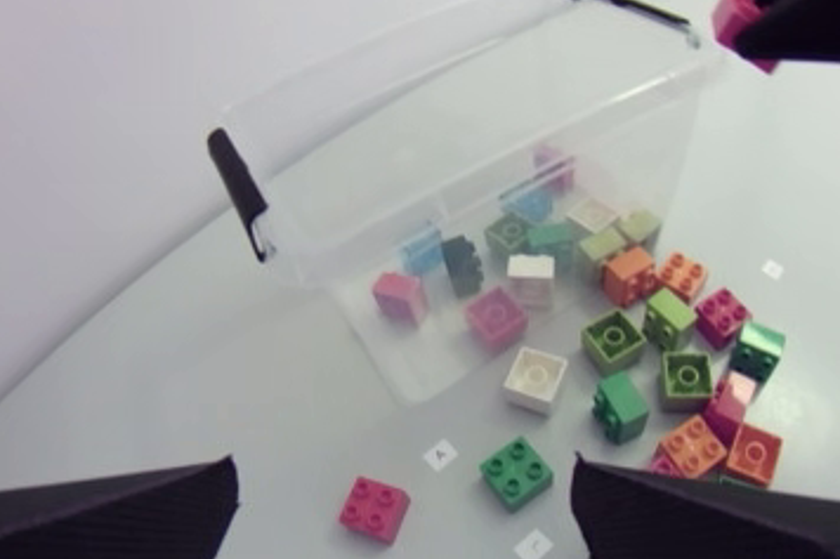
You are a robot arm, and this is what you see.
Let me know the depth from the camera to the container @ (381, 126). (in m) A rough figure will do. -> 0.37 m
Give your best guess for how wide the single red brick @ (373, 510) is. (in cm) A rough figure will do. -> 4 cm
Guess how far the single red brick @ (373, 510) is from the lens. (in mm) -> 303 mm
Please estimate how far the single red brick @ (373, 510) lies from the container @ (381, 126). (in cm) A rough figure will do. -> 26 cm
